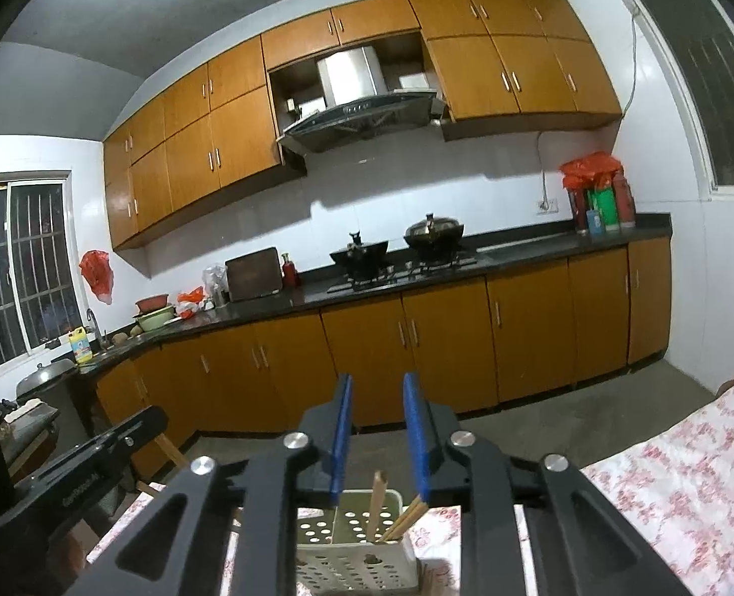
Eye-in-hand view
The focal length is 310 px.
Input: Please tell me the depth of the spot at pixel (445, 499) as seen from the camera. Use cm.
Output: Maybe 6.5 centimetres.
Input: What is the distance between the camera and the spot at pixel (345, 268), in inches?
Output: It's roughly 62.8 inches from the lens.
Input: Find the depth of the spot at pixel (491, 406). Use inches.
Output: The camera is 55.4 inches from the spot at pixel (491, 406).
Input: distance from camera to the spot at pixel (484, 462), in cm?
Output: 6.7 centimetres, roughly.
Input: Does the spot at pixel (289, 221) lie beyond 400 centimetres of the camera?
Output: no
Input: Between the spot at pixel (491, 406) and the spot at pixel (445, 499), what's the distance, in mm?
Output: My estimate is 1555 millimetres.
